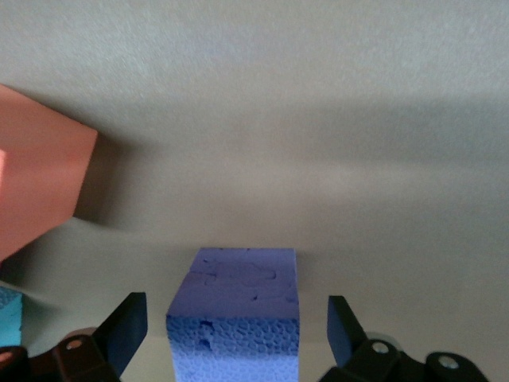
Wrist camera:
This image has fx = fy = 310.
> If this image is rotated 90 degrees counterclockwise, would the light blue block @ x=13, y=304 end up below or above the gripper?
Below.
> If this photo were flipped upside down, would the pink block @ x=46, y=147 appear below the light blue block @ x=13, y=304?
Yes.
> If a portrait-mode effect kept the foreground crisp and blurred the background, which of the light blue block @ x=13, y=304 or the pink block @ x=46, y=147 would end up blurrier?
The light blue block.
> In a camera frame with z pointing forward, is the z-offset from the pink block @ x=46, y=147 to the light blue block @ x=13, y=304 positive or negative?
Positive.
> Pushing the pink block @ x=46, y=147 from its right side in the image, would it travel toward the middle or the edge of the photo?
The edge.
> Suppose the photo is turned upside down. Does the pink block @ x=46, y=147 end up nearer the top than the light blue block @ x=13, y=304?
No.
